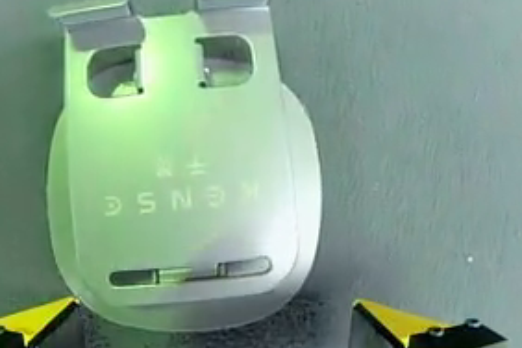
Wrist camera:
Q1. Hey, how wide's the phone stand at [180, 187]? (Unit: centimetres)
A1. The phone stand at [180, 187]: about 8.4 centimetres.

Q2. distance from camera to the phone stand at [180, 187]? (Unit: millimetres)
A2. Looks like 97 millimetres.

